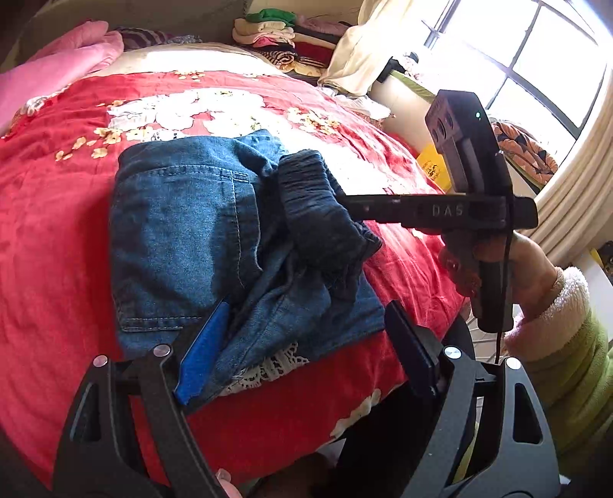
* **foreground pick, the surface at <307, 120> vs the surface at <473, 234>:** The surface at <473, 234>.
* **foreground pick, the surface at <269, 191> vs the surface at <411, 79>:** The surface at <269, 191>.
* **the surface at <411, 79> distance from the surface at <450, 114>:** 184.8 centimeters.
